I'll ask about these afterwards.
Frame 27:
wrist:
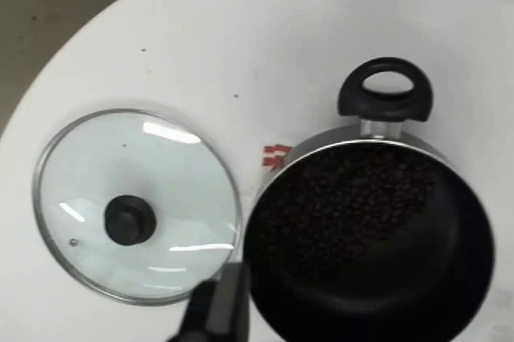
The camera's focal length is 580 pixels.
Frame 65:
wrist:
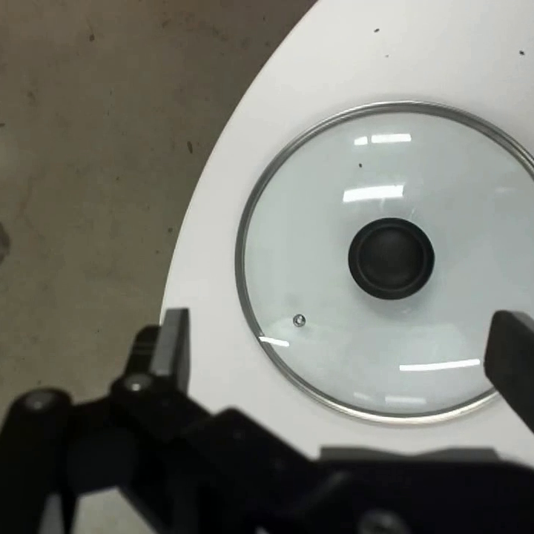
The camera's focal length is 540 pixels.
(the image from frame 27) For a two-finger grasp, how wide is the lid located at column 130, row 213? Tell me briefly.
0.244 m or so.
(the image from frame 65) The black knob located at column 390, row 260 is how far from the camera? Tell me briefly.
Somewhere near 0.383 m.
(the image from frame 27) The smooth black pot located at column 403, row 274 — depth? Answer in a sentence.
It's about 0.661 m away.
